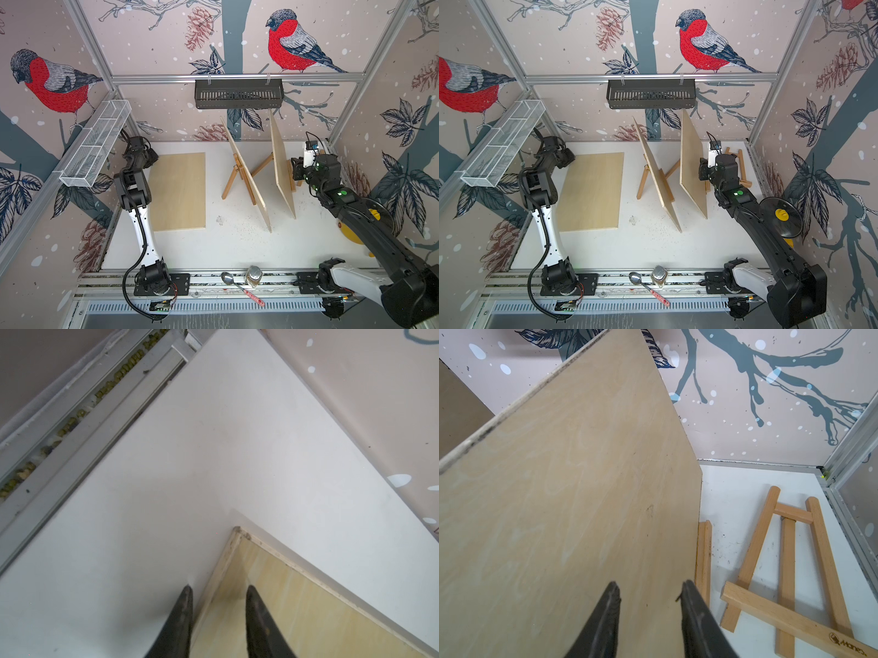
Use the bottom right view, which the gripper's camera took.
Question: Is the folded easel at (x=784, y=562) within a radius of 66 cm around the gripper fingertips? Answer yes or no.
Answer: Yes.

